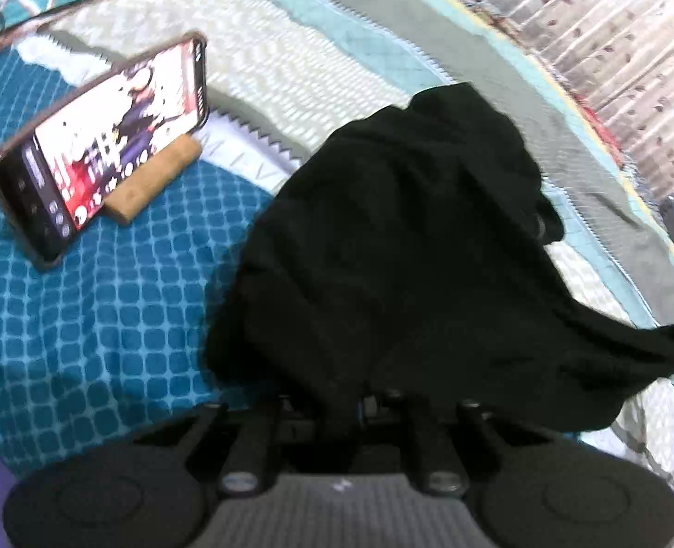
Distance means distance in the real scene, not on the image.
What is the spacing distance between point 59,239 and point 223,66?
0.696 feet

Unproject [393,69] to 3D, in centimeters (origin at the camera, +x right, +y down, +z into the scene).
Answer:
(7.6, -28.2, 41.2)

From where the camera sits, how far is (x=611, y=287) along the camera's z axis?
1.530 feet

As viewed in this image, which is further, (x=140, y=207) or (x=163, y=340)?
(x=140, y=207)

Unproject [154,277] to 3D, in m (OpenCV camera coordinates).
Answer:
(-0.087, 0.001, 0.148)

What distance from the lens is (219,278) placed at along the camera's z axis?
0.166 metres

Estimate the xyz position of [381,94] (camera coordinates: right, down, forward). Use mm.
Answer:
(51, -211, 366)

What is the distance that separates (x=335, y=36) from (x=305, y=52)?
0.318 ft

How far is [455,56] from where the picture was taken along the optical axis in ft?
1.509

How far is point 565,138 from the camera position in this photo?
0.519m

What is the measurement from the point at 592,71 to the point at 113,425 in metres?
1.445

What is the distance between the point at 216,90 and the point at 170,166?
0.094 metres

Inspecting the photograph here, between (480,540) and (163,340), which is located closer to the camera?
(480,540)

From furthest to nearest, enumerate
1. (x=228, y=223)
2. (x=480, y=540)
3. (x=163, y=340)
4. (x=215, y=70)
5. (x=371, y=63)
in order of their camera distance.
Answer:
(x=371, y=63) → (x=215, y=70) → (x=228, y=223) → (x=163, y=340) → (x=480, y=540)

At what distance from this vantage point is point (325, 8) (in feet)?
1.303

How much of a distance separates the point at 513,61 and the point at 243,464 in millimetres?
756

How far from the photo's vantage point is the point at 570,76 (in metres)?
0.876

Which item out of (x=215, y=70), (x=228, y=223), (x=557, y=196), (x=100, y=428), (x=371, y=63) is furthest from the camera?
(x=557, y=196)

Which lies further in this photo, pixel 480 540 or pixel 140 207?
pixel 140 207

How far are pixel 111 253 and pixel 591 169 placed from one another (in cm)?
74.5

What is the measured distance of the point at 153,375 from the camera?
12.5cm

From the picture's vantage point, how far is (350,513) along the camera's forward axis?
0.049m

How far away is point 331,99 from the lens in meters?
0.302
